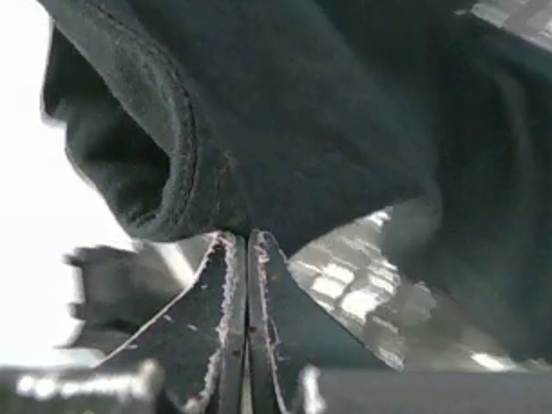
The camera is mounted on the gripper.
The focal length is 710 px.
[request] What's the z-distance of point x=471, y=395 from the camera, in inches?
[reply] 1.4 in
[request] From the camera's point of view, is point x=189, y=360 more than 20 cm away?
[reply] No
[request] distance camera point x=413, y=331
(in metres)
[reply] 0.569 m
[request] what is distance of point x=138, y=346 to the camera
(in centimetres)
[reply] 8.9 cm
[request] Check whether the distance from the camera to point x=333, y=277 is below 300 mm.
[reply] No
